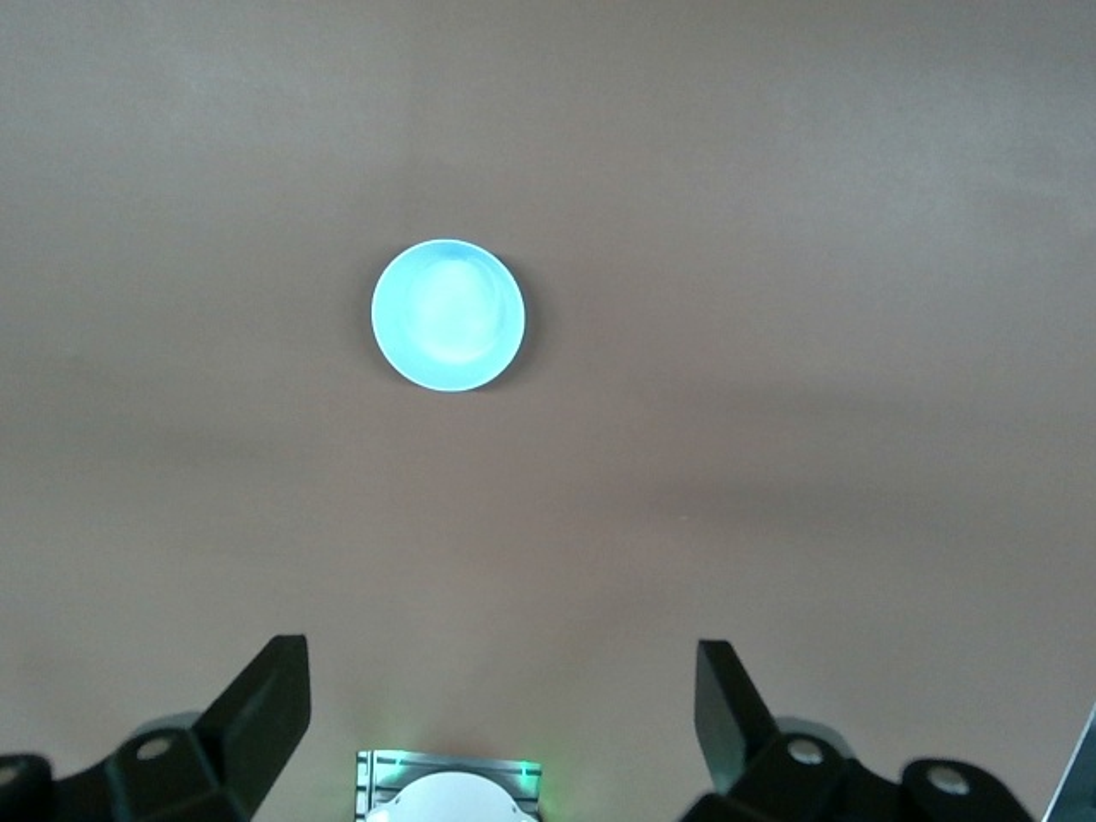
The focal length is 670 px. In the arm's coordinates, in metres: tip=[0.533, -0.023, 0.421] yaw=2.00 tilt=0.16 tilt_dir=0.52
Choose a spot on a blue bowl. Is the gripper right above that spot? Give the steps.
Blue bowl: at (447, 300)
Going straight down, the gripper lands at: (526, 351)
Gap right in the picture: about -0.066 m
Gap up in the picture: about 0.046 m
Picture right, in the arm's axes = (cos(yaw), sin(yaw)) = (cos(2.00), sin(2.00)) = (-0.416, 0.909)
Picture up, in the arm's axes = (-sin(yaw), cos(yaw)) = (-0.909, -0.416)
Move = gap right * picture right + gap up * picture up = -0.066 * (-0.416, 0.909) + 0.046 * (-0.909, -0.416) = (-0.014, -0.079) m
New position = tip + move = (0.533, -0.023) + (-0.014, -0.079) = (0.519, -0.102) m
Distance to move = sqrt((-0.014)^2 + (-0.079)^2) = 0.080 m
Lined up (within 0.02 m)? 0.080 >= 0.02, so no
